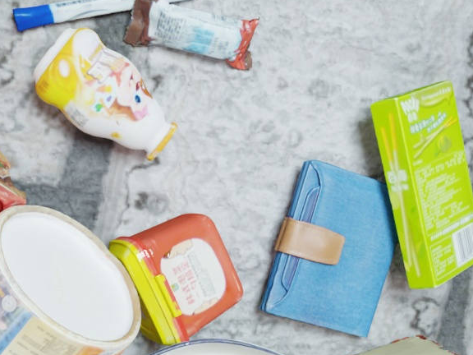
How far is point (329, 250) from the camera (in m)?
0.61
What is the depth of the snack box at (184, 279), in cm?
58.7
